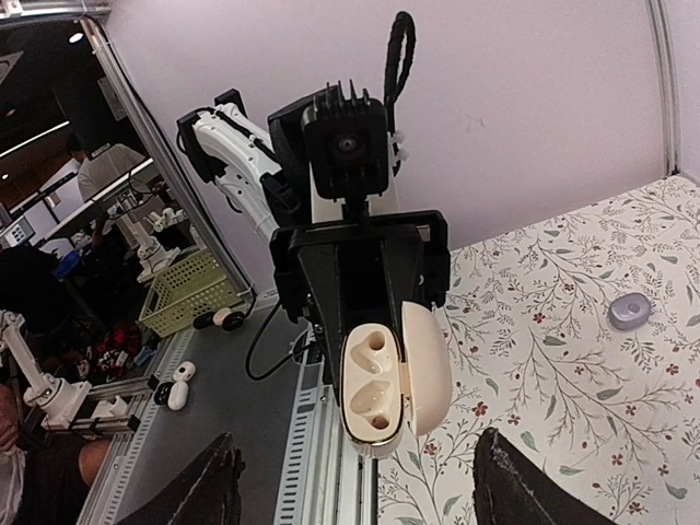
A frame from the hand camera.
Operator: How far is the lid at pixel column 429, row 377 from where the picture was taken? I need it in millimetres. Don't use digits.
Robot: One hundred sixteen millimetres
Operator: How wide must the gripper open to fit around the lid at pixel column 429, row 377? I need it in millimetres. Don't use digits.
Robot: Fourteen millimetres
